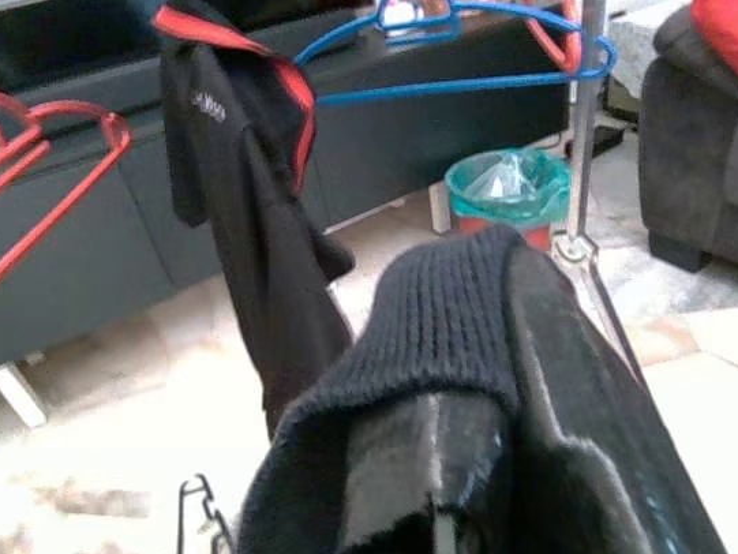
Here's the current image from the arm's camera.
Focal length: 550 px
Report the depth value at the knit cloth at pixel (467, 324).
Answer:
2.6 in.
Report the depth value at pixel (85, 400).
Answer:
43.6 in.
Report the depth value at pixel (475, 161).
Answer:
49.6 in.
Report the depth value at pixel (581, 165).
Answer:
29.9 in.
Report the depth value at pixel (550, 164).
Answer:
47.7 in.
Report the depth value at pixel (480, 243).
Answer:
3.3 in.
